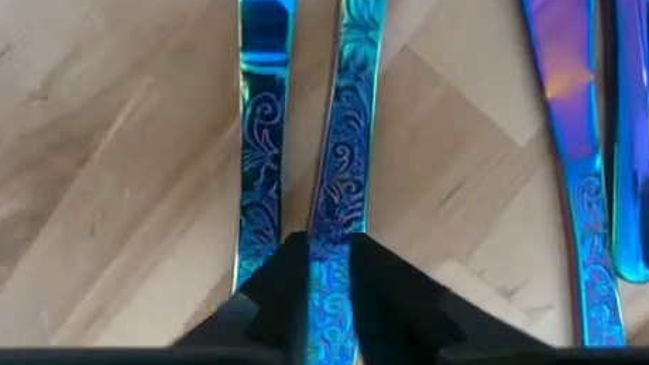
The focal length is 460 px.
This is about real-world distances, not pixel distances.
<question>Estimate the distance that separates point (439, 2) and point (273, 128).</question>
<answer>about 5.0 cm</answer>
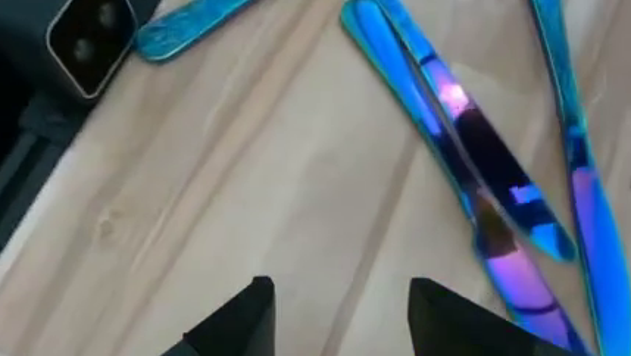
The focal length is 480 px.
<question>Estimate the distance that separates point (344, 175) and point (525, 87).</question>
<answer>about 10.3 cm</answer>
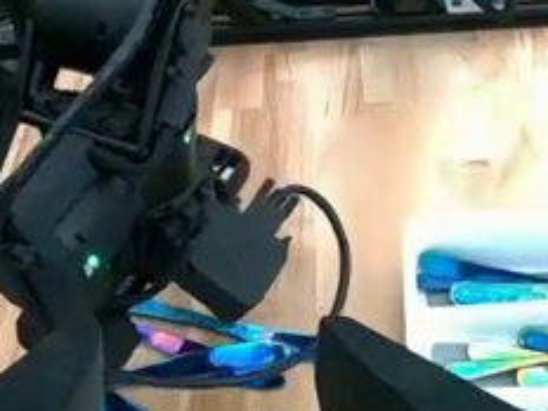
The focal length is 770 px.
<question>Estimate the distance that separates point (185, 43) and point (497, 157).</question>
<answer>about 36.8 cm</answer>
